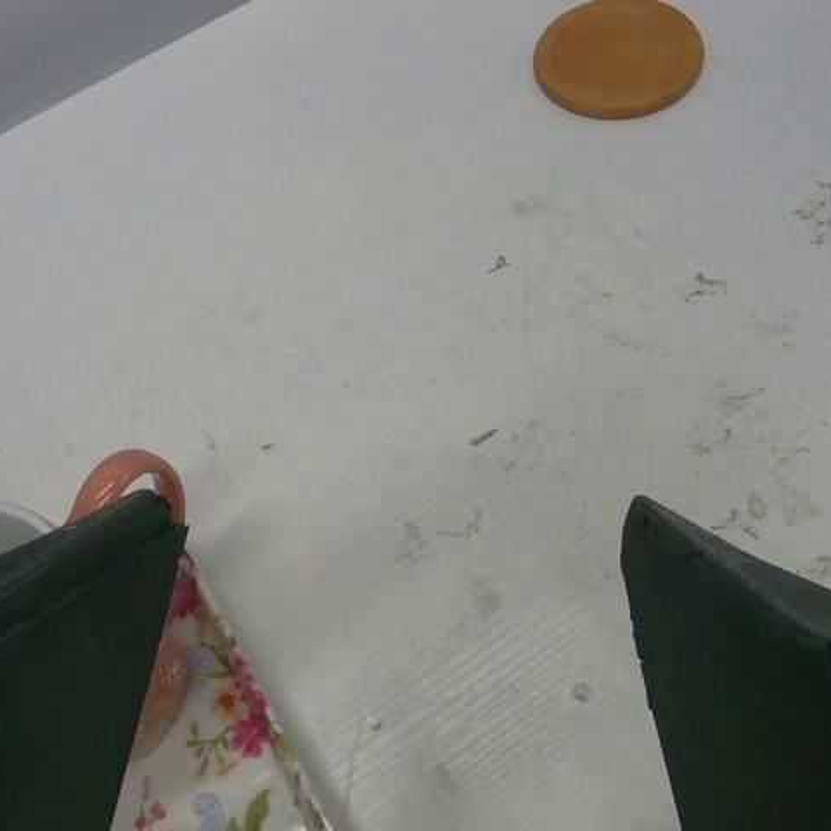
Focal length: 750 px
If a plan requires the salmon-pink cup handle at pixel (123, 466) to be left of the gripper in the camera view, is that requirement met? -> yes
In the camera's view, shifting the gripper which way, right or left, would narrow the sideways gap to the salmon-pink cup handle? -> left
